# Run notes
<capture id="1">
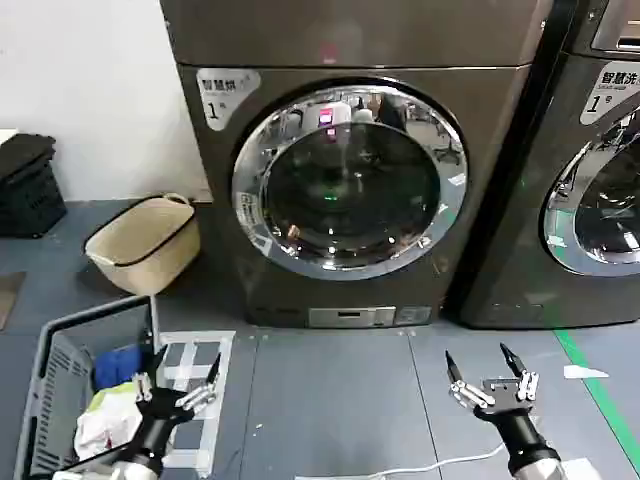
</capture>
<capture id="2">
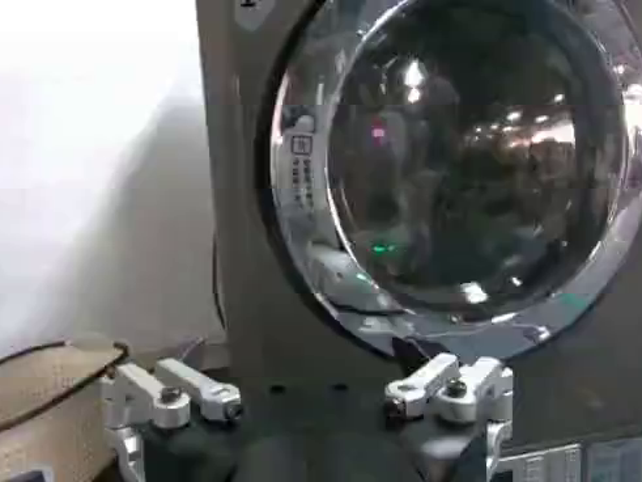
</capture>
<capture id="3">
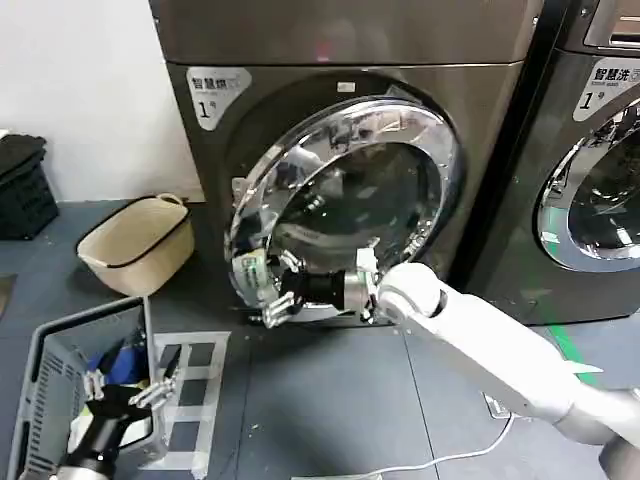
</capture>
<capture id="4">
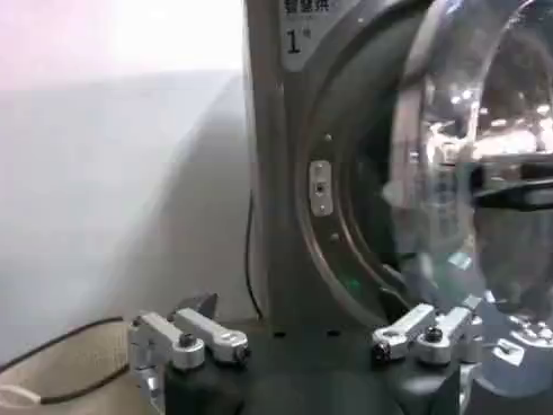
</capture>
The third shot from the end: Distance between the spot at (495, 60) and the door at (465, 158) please Estimated: 5.2 inches.
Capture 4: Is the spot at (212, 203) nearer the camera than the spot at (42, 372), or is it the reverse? It looks like the spot at (42, 372) is nearer.
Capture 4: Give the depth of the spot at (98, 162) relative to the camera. Somewhere near 54.4 inches.
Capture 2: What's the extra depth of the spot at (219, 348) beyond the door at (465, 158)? 33.8 inches more distance.
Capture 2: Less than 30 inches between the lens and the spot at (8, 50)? no
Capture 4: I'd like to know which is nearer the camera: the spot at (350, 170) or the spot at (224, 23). The closer one is the spot at (350, 170).
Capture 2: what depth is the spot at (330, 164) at Around 20.2 inches.
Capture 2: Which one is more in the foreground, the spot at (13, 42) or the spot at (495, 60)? The spot at (495, 60) is closer.
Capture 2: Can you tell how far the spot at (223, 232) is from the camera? About 21.9 inches from the camera.
